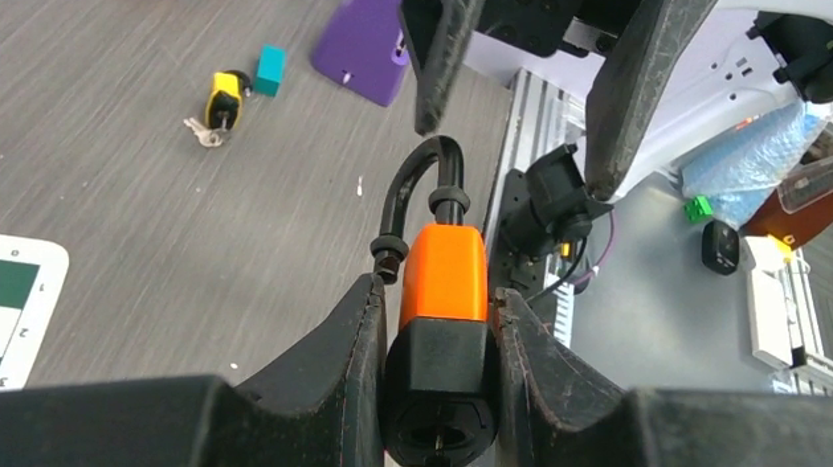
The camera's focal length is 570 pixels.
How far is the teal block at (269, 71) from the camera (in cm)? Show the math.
Physical size ≈ 5.4 cm
Edges: (263, 94), (276, 48)
Size in the image = √((276 - 263)² + (94 - 48)²) = 48 px
Depth = focal length · physical size / size in the image = 570 · 5.4 / 48 = 64.1 cm
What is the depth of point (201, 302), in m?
0.493
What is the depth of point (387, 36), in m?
0.640
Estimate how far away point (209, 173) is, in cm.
55.5
